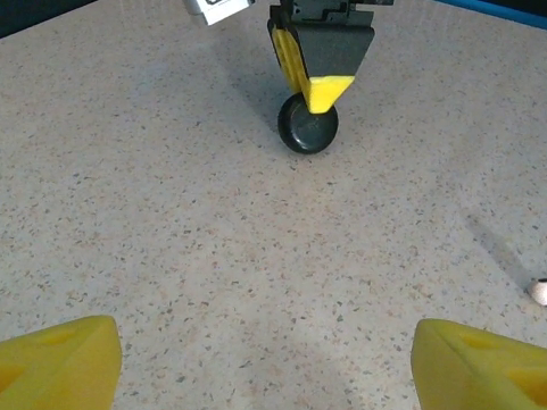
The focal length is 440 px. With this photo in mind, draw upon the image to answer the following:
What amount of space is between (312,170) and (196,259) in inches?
4.61

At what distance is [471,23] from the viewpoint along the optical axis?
0.534 m

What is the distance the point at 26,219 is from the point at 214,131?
0.521 feet

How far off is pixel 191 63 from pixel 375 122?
0.655ft

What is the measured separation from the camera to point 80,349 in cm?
7.5

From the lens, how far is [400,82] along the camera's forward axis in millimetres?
435

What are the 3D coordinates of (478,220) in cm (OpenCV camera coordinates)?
(14.3, 1.1, 31.4)

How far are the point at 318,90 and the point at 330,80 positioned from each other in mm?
11

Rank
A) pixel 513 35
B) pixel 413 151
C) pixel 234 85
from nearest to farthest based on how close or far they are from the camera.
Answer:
pixel 413 151 → pixel 234 85 → pixel 513 35

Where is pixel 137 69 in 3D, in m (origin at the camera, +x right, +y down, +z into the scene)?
(-0.139, -0.138, 0.438)

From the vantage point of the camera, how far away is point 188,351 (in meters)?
0.242

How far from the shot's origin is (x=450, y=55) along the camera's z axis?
0.476m

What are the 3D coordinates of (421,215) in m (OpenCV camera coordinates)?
(0.104, 0.007, 0.316)

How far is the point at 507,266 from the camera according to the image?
0.288 meters

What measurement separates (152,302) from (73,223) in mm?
89

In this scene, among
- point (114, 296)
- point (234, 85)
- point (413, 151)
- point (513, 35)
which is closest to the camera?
point (114, 296)

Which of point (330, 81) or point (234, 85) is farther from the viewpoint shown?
point (234, 85)

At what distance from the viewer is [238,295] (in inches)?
10.50

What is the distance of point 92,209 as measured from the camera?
1.012 feet

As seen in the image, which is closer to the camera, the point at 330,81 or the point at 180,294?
the point at 180,294

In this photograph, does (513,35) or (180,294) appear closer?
(180,294)

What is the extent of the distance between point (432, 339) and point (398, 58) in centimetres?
44.1

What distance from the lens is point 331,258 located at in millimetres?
288
